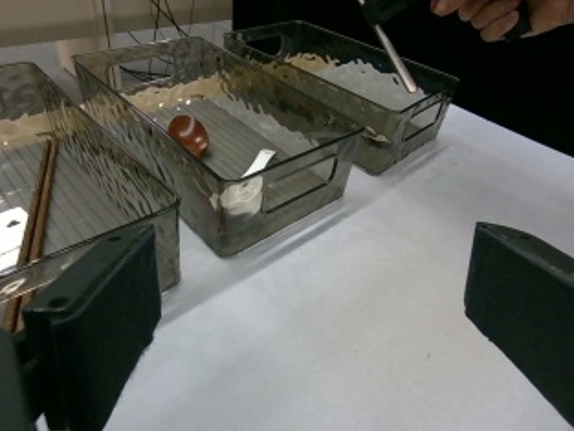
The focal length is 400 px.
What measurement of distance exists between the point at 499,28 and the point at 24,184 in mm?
444

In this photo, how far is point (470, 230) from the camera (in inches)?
15.08

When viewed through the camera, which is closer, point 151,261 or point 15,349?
point 15,349

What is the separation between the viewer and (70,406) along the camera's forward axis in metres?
0.063

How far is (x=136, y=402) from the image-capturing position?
222 mm

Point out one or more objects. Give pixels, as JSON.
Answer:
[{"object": "utensil", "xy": [393, 55]}]

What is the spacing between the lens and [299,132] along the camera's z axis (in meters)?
0.411

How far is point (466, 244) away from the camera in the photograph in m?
0.365

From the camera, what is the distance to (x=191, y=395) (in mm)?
230

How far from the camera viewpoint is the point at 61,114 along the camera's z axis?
0.362m

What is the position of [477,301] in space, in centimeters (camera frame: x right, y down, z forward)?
(4.6, 2.1, 9.6)

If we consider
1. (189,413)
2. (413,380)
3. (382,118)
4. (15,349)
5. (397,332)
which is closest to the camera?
(15,349)

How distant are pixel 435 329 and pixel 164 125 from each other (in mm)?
348

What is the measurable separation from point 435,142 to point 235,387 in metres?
0.402

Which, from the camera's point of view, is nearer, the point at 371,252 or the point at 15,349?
the point at 15,349

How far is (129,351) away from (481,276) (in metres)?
0.080

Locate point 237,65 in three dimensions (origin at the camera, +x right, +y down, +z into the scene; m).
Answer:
(-0.056, -0.170, 0.448)

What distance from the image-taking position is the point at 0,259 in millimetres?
283
